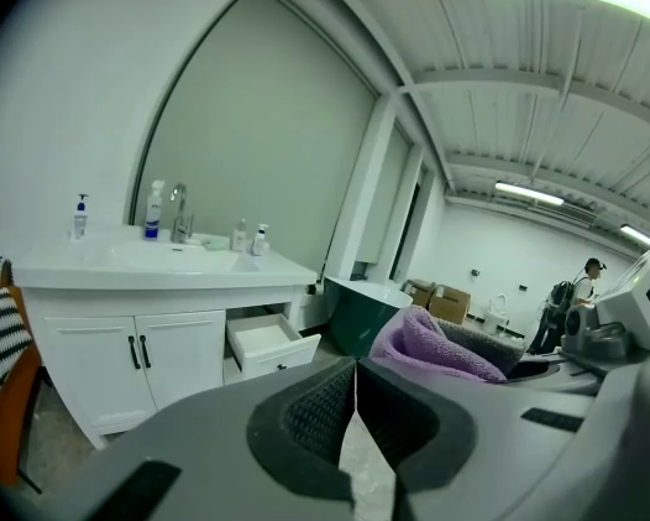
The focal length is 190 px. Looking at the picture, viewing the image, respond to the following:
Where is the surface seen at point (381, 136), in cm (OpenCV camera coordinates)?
(52.6, -124.7, 162.1)

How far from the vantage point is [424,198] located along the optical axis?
2.917m

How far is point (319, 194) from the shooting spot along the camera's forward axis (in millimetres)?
1574

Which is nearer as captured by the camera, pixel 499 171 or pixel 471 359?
pixel 471 359

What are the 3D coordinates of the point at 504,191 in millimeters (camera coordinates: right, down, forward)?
(3487, -1435, 2572)

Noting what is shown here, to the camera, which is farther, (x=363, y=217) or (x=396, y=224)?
(x=396, y=224)

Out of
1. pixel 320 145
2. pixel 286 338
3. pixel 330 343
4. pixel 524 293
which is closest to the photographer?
pixel 286 338

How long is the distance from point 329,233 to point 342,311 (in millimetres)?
779

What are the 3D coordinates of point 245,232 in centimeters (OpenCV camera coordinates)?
(-42.2, -15.0, 96.7)

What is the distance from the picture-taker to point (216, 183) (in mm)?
1013

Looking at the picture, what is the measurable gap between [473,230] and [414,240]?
181.8 centimetres

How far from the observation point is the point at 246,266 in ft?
2.767

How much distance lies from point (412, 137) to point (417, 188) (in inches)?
38.45

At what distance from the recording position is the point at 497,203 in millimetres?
2847

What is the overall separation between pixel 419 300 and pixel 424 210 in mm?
1550

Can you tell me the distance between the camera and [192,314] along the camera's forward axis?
0.532 meters

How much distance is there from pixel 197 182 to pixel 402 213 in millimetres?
2301

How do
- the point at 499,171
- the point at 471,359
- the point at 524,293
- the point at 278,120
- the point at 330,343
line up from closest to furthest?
the point at 471,359, the point at 278,120, the point at 330,343, the point at 499,171, the point at 524,293

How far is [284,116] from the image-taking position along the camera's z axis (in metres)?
1.125

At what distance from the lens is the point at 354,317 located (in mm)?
1345

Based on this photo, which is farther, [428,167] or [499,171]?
[428,167]

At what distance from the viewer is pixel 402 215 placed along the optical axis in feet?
7.814

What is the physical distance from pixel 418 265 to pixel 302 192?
9.261ft
